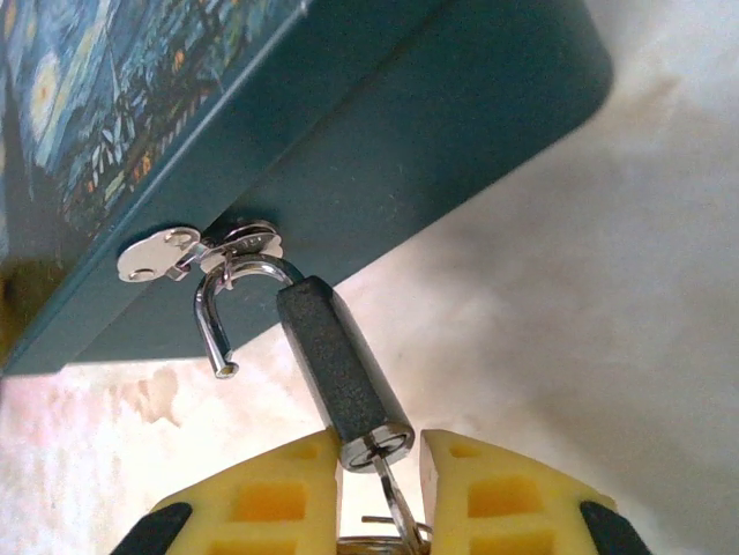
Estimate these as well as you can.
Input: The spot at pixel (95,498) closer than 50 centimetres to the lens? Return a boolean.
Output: true
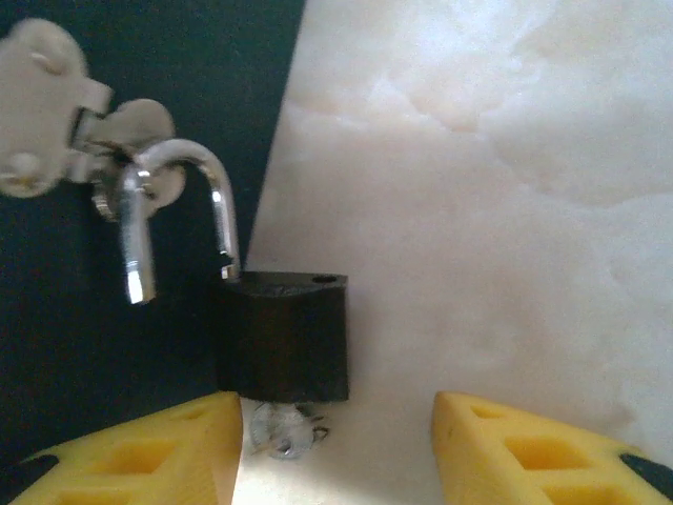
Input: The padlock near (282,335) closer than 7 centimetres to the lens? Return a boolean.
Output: false
